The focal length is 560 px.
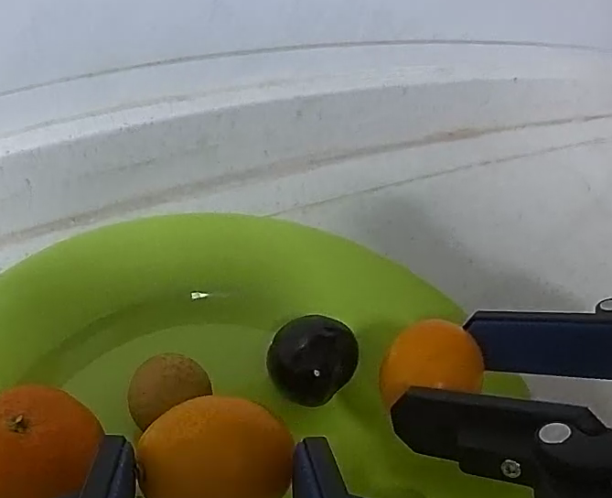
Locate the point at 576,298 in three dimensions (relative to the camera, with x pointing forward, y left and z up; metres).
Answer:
(0.269, -0.142, -0.022)

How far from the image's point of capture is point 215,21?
0.229 meters

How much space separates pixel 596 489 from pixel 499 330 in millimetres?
72

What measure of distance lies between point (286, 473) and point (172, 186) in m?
0.171

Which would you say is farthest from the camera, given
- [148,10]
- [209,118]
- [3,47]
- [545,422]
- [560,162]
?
[560,162]

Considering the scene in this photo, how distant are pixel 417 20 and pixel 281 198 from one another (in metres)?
0.130

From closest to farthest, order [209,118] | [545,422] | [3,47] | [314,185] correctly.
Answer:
[545,422], [3,47], [209,118], [314,185]

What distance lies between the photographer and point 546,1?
1.130 feet

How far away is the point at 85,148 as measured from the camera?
0.713 ft

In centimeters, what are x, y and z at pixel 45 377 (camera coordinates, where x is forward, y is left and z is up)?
(16.7, 8.5, -4.2)

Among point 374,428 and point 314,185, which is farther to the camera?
point 314,185

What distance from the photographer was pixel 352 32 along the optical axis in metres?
0.276

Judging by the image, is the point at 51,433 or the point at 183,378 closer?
the point at 51,433

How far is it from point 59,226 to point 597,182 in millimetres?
354

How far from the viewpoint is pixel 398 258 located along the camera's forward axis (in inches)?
10.21

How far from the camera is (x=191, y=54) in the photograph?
0.767ft

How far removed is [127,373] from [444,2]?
260 millimetres

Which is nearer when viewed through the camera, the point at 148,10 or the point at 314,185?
the point at 148,10

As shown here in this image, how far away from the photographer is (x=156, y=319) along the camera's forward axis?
196mm

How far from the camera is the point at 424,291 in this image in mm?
216

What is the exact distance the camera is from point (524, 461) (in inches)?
4.19

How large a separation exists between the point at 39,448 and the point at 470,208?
251 millimetres

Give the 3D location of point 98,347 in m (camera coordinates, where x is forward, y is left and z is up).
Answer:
(0.182, 0.071, -0.033)
